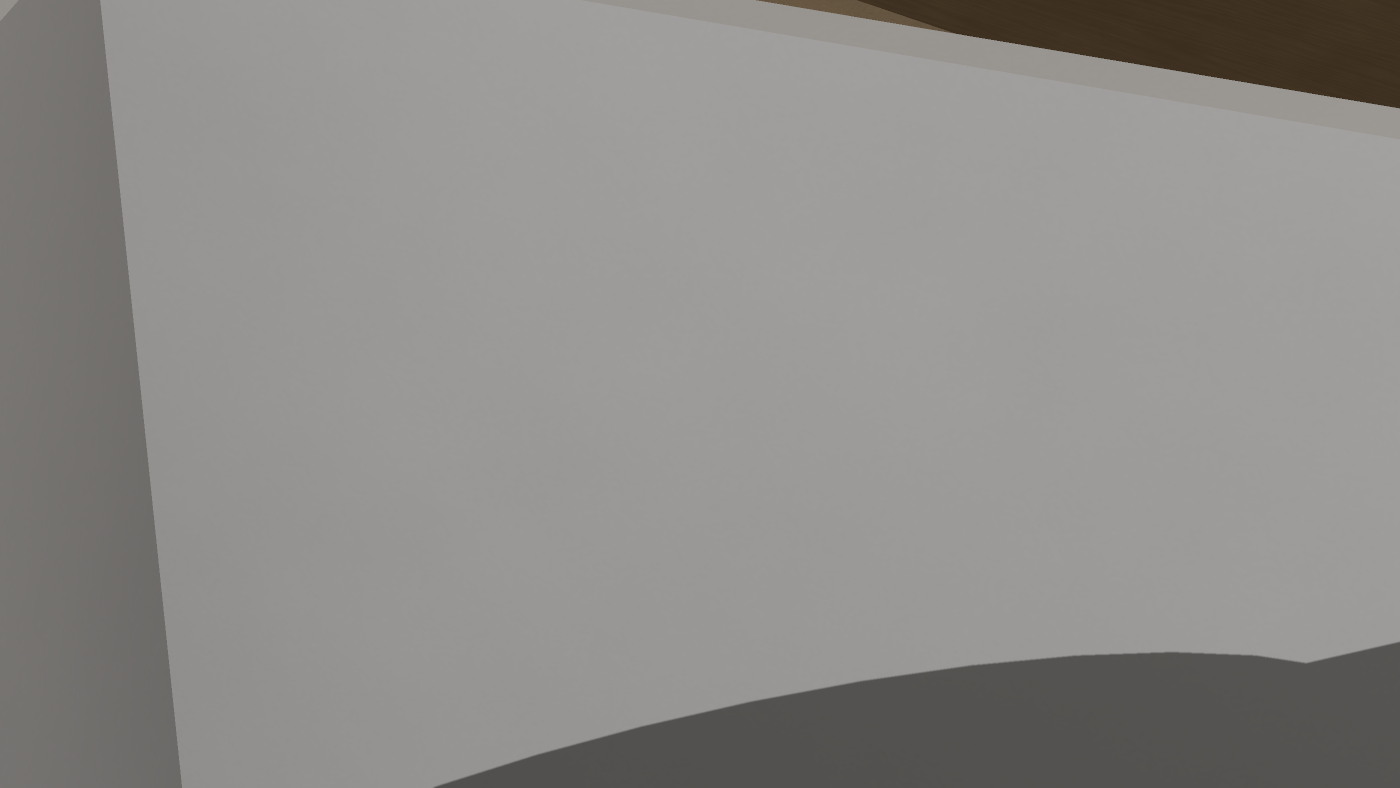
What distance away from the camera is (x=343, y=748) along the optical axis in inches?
17.28

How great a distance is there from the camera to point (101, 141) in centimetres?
38.6

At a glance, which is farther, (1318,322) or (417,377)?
(417,377)

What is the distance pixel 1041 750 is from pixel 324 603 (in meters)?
0.09

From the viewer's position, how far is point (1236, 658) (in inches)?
15.26

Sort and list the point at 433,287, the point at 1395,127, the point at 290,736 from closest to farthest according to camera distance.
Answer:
the point at 1395,127
the point at 433,287
the point at 290,736

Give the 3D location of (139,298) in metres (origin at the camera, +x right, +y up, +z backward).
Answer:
(-0.066, 0.011, -0.403)

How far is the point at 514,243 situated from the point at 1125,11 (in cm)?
223.1

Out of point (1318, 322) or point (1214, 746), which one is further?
point (1214, 746)

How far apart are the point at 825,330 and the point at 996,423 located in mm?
22

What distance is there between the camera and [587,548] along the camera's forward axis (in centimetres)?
40.6

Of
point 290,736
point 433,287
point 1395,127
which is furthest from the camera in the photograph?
point 290,736

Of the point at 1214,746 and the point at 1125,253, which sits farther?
the point at 1214,746

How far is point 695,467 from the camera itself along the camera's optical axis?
0.39m

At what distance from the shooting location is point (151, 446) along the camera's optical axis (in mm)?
417

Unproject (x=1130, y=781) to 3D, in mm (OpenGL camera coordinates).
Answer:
(51, -46, -403)

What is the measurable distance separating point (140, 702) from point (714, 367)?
9.6 centimetres

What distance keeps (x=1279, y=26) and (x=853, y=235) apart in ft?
7.36

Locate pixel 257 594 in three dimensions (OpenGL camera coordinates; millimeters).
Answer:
(-55, -25, -427)

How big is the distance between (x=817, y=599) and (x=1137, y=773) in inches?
1.69

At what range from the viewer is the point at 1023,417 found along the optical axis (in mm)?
376

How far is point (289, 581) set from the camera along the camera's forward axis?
0.42 m

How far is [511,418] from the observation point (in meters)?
0.40
